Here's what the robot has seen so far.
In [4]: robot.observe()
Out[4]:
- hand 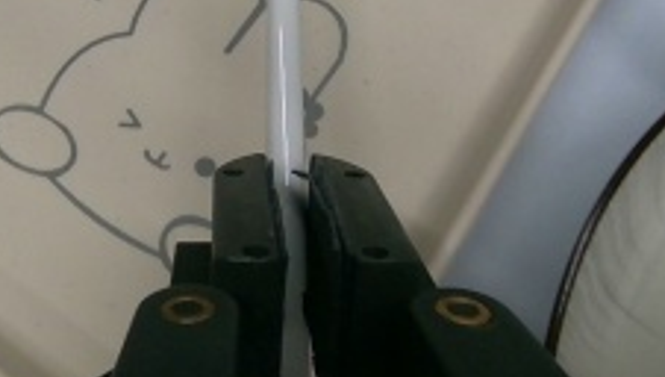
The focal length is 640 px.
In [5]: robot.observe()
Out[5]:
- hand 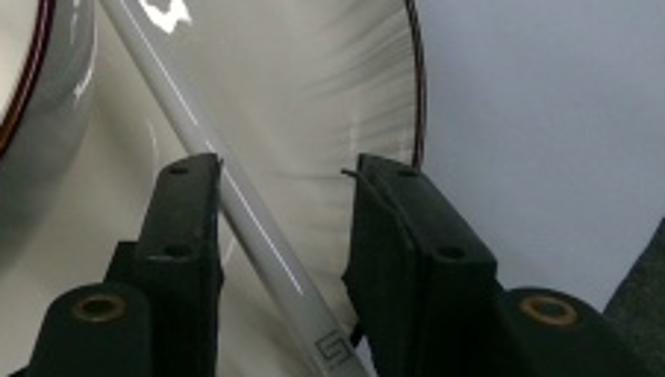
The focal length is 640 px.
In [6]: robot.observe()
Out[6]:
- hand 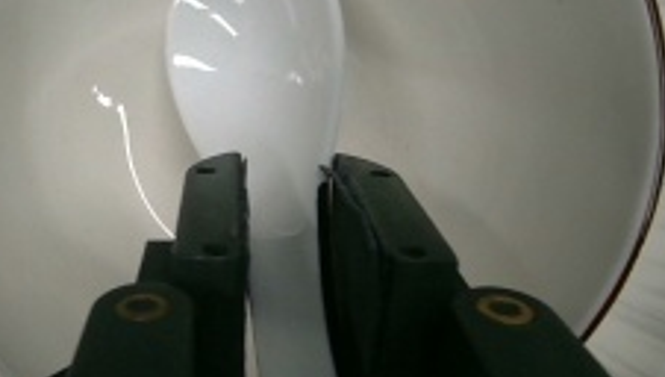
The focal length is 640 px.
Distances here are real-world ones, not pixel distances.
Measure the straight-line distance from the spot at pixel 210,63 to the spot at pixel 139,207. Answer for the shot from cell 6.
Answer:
About 4.0 centimetres.
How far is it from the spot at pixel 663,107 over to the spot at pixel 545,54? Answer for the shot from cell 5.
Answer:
About 3.0 centimetres, straight-line.
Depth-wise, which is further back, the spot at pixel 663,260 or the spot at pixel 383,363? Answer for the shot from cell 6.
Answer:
The spot at pixel 663,260 is the more distant one.
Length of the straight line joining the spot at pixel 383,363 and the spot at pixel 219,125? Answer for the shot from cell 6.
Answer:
Roughly 6.8 centimetres in a straight line.
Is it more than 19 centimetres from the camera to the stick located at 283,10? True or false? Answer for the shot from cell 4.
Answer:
false
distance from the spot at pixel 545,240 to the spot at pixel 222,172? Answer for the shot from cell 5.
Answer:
I'd say 8.6 centimetres.
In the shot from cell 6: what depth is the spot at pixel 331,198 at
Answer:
Roughly 10.6 centimetres from the viewpoint.
